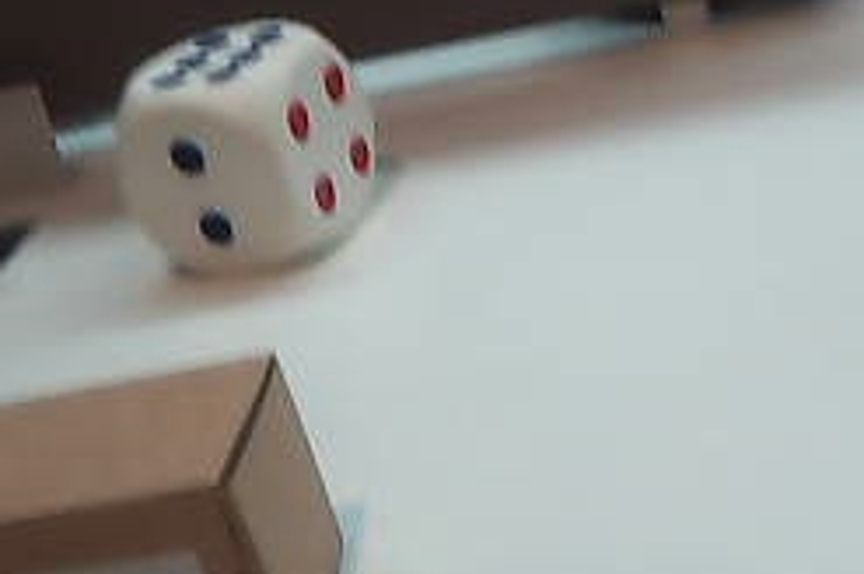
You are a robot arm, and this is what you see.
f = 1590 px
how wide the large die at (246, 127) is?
11 cm
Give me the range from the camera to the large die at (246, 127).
63 cm
